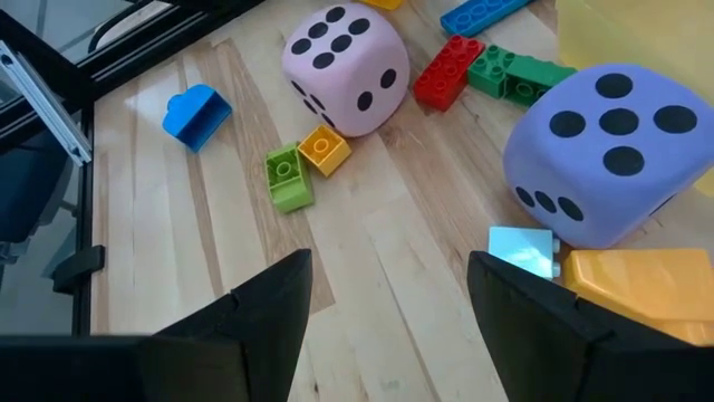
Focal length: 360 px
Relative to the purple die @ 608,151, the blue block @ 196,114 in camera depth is farther.
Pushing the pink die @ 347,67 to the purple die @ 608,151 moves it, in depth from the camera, closer
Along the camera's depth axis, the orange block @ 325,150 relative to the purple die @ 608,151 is farther.
